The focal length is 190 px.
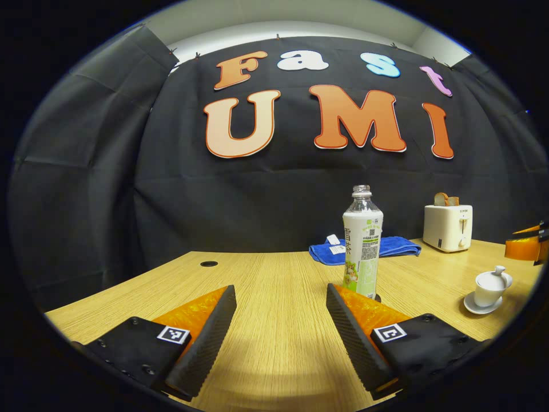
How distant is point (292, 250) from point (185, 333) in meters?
0.632

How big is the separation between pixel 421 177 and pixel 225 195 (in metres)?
0.782

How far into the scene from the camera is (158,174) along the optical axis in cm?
64.3

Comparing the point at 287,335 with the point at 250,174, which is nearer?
the point at 287,335

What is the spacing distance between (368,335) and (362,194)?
0.227 metres

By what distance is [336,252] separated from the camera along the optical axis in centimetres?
58.5

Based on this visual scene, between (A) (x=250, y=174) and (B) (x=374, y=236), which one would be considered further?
(A) (x=250, y=174)

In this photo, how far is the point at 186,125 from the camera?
2.187 feet

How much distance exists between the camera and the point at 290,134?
0.643m

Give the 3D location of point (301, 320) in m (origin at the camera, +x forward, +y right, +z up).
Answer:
(0.230, 0.040, -0.201)

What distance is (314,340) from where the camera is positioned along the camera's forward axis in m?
0.175

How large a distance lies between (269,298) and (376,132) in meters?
0.726

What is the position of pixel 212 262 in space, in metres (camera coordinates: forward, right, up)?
(0.549, -0.204, -0.208)

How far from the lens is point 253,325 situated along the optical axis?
21.9 cm

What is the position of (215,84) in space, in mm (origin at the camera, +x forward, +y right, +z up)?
(674, -289, 670)

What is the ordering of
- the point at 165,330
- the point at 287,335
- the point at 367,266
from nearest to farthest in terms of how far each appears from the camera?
the point at 165,330
the point at 287,335
the point at 367,266

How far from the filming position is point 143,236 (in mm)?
626

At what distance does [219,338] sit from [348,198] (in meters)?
0.653

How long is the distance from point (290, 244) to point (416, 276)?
45.9cm

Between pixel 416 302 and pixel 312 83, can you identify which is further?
pixel 312 83

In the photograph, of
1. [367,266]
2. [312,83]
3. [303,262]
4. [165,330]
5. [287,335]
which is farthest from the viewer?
[312,83]

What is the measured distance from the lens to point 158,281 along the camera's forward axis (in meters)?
0.351

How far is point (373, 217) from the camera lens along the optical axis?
0.228m
